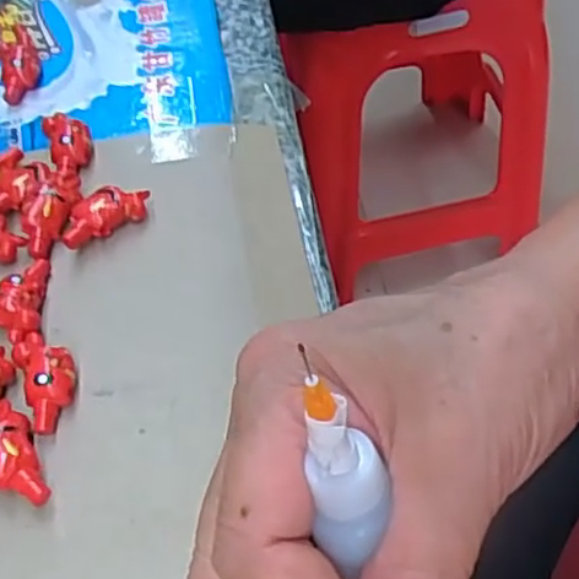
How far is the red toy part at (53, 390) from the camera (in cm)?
28.4
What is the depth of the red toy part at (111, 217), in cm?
33.1
